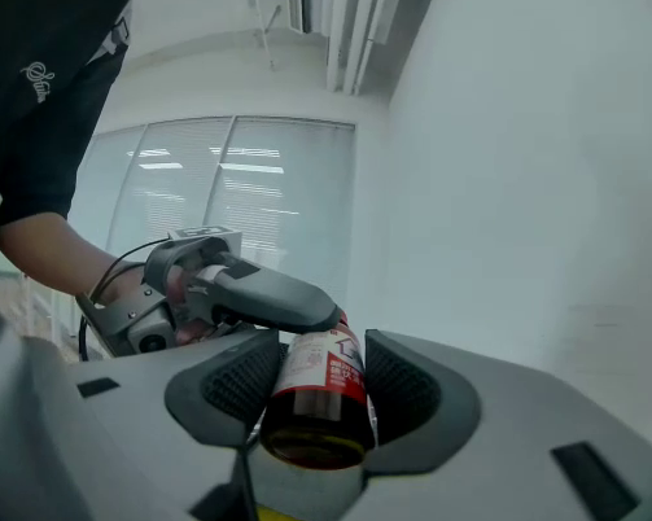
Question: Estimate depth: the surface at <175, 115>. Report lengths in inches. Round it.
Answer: 54 inches

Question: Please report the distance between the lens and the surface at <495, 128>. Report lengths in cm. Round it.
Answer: 38 centimetres

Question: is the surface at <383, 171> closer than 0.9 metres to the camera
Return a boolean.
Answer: false

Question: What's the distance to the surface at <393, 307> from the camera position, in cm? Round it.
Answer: 109 centimetres

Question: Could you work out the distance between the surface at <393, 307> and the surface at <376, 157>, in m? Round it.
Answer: 1.15 metres

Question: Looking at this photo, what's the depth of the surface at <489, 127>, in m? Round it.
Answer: 0.41 metres

